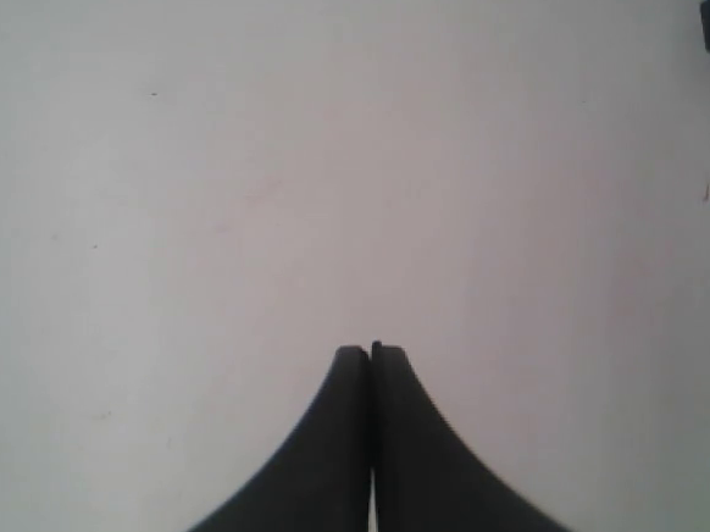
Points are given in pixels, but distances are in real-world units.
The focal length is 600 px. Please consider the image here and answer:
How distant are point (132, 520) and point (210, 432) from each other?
0.053 metres

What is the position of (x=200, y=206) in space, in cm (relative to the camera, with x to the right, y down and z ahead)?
(-7.3, -2.8, 28.5)

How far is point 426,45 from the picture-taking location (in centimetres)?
28.6

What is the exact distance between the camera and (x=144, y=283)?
28.6 cm

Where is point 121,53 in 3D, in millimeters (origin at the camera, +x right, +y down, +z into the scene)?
(-109, -99, 277)

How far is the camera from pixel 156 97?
280 millimetres

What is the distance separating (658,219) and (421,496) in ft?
0.905

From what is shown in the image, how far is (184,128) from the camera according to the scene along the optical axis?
11.09 inches

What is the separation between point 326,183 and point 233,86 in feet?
0.208

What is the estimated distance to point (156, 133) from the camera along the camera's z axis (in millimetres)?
281

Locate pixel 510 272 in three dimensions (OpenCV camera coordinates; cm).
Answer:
(7.7, 0.3, 29.7)

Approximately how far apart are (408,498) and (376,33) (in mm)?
255

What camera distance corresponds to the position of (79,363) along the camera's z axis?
0.287 meters

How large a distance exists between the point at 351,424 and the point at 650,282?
0.857 ft

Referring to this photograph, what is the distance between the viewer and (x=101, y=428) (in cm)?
28.9

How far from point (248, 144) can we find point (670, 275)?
0.219m

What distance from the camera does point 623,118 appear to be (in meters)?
0.295

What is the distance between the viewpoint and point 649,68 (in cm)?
29.4
